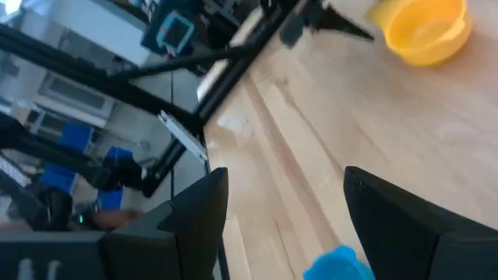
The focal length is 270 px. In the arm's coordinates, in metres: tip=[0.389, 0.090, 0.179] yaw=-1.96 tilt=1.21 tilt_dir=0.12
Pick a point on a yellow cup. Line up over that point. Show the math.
Yellow cup: at (423, 22)
Spot straight below the gripper: (464, 241)
Error right in the image ≈ 0.047 m (measured parallel to the ground, though from here the point appears left of the landing spot)
Error up in the image ≈ 0.216 m
Image right, in the arm's axes = (cos(yaw), sin(yaw)) = (cos(-1.96), sin(-1.96)) = (-0.379, -0.925)
Image up, in the arm's axes = (-sin(yaw), cos(yaw)) = (0.925, -0.379)
Move = error right · image right + error up · image up = 0.047 · (-0.379, -0.925) + 0.216 · (0.925, -0.379) = (0.182, -0.125) m
New position = tip + move = (0.389, 0.090) + (0.182, -0.125) = (0.571, -0.035) m
Distance to move = √(0.182² + (-0.125)²) = 0.221 m
Lined up already (within 0.02 m)? 0.221 ≥ 0.02, so no
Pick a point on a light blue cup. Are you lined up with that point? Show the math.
Light blue cup: at (336, 266)
Spot straight below the gripper: (464, 241)
Error right in the image ≈ -0.098 m
Error up in the image ≈ -0.008 m
Image right, in the arm's axes = (cos(yaw), sin(yaw)) = (cos(-1.96), sin(-1.96)) = (-0.379, -0.925)
Image up, in the arm's axes = (-sin(yaw), cos(yaw)) = (0.925, -0.379)
Move = error right · image right + error up · image up = -0.098 · (-0.379, -0.925) + (-0.008) · (0.925, -0.379) = (0.030, 0.094) m
New position = tip + move = (0.389, 0.090) + (0.030, 0.094) = (0.419, 0.184) m
Distance to move = √(0.030² + 0.094²) = 0.099 m
Lined up (within 0.02 m)? 0.099 ≥ 0.02, so no
